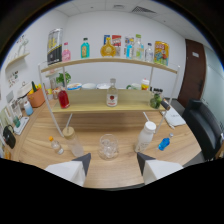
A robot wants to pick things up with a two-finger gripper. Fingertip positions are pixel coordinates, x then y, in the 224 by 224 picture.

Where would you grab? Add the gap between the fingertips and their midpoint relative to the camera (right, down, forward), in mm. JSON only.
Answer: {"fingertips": [[165, 136], [171, 141]], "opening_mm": 40, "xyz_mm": [240, 113, 304]}

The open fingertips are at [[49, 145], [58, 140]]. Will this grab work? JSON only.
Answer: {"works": true}

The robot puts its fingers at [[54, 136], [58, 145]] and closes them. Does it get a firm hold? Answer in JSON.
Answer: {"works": true}

